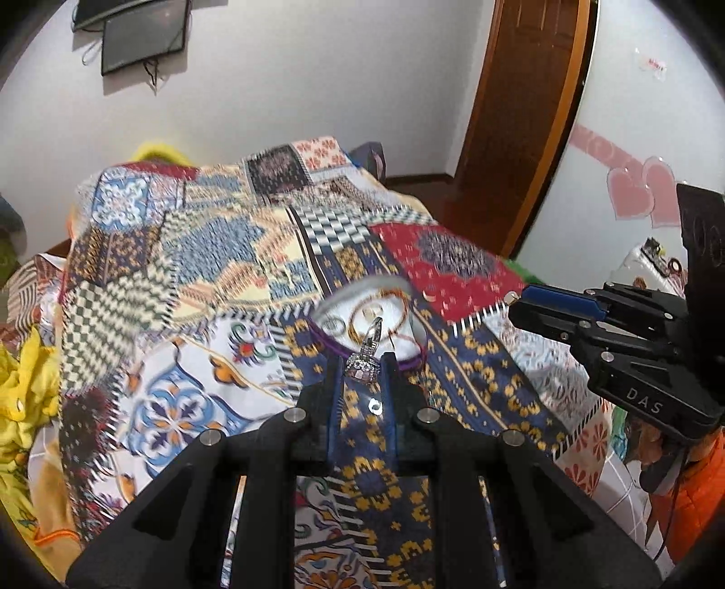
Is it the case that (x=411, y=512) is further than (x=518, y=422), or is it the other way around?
(x=518, y=422)

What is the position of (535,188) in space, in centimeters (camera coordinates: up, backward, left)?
(43.6, -95.3, -72.2)

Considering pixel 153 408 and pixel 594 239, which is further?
pixel 594 239

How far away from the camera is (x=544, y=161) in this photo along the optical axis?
0.859 m

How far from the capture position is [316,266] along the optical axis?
320mm

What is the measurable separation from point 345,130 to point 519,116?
44.50 inches

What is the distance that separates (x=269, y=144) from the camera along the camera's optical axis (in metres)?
1.226

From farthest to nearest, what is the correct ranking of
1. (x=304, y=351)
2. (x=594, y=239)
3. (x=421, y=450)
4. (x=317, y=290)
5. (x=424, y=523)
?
(x=594, y=239) > (x=317, y=290) > (x=304, y=351) > (x=424, y=523) > (x=421, y=450)

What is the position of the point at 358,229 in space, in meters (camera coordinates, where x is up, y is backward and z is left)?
(0.086, -0.372, 0.007)

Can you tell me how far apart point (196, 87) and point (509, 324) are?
4.595 ft

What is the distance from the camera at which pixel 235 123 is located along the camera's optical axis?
1.044 metres

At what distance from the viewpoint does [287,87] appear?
1.047m

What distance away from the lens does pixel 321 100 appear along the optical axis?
1.191m

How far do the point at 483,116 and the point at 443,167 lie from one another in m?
0.574

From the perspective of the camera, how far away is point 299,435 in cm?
7.1

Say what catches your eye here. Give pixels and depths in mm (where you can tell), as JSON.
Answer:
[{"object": "wooden door", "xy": [521, 113], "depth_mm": 1297}, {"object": "silver ring", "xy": [368, 351]}]

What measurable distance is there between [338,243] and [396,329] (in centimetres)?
17.1

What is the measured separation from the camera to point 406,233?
0.373 m
